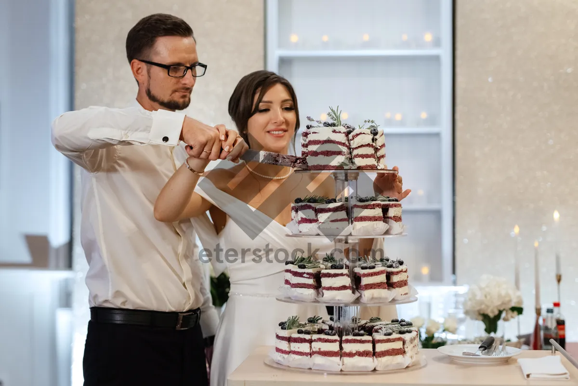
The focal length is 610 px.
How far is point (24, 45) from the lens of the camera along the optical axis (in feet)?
12.0

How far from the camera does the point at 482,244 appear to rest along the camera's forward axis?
3.59 meters

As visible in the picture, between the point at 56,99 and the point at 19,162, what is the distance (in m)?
0.44

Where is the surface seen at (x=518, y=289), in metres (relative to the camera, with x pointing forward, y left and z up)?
(2.89, -1.09, -0.46)

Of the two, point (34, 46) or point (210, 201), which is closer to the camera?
point (210, 201)

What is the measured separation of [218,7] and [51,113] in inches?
47.1

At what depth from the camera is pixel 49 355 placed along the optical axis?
12.2 ft

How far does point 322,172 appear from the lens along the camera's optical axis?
68.1 inches

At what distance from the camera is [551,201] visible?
11.7ft

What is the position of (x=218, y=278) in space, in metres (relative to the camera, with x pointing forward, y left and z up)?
(2.96, 0.34, -0.42)

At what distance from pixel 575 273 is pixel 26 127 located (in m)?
3.37

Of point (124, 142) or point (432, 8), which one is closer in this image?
point (124, 142)

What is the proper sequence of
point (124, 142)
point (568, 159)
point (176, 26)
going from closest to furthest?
1. point (124, 142)
2. point (176, 26)
3. point (568, 159)

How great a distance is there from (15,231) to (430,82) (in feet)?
8.72

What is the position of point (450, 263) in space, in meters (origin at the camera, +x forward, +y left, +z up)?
(3.58, -0.95, -0.42)

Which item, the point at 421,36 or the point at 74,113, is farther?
the point at 421,36

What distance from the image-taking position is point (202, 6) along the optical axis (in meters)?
3.71

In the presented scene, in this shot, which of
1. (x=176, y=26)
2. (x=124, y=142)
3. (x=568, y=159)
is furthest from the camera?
(x=568, y=159)

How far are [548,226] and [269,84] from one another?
6.84 feet

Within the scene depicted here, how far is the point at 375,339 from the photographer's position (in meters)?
1.63

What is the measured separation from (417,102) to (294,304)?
1923 millimetres

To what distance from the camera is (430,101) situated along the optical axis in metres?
3.70

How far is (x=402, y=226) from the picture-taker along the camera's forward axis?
1.82 m
